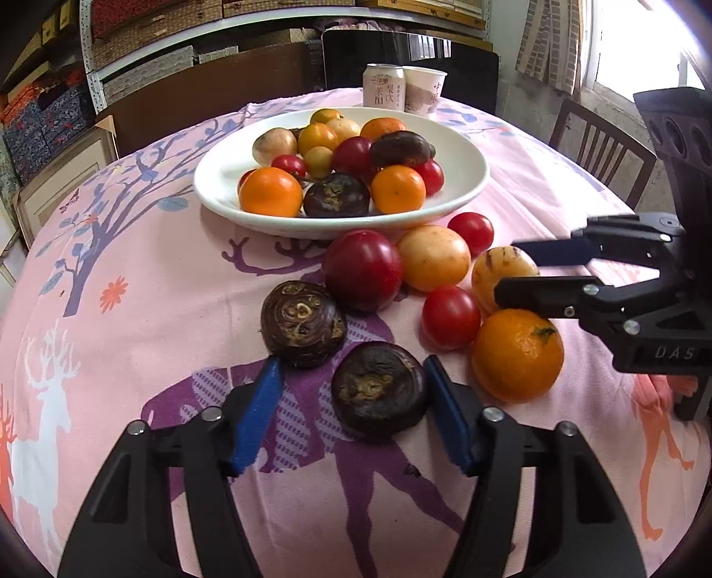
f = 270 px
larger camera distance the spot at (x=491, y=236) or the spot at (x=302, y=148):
the spot at (x=302, y=148)
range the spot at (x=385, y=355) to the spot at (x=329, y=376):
0.03 metres
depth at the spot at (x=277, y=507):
0.09 metres
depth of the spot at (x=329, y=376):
0.12 metres
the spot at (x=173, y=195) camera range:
0.23 metres
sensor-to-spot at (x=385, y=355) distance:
0.11 metres
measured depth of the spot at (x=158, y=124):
0.69 metres
